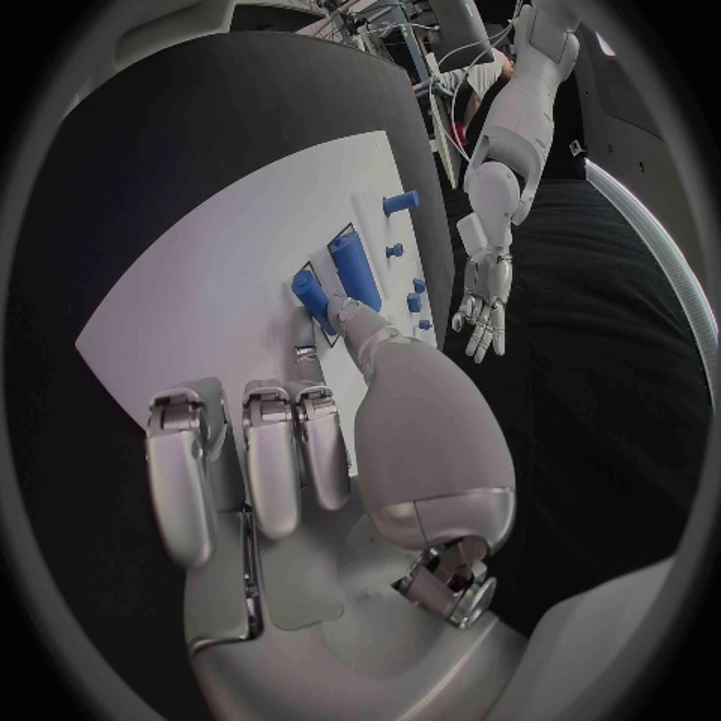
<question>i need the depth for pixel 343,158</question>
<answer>~166 millimetres</answer>
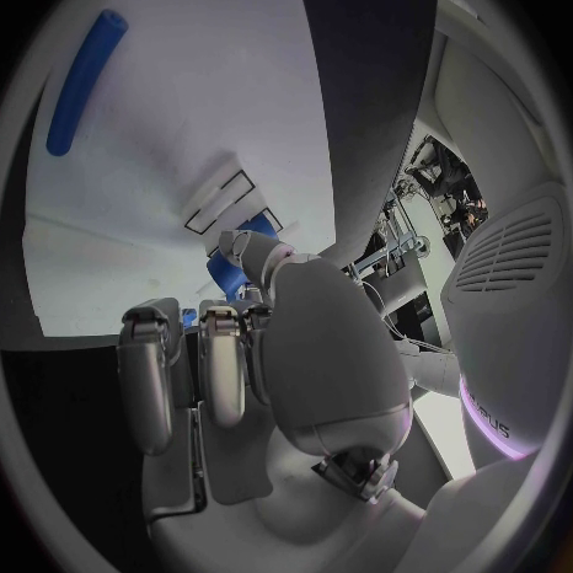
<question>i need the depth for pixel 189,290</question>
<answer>~215 millimetres</answer>
